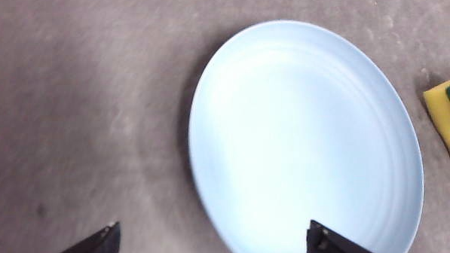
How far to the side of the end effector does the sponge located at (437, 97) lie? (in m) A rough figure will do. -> right by 0.21 meters
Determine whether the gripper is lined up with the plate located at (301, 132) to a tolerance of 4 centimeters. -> nope
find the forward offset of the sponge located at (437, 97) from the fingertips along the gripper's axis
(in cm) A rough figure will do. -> 21 centimeters
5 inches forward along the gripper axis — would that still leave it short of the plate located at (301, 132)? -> yep
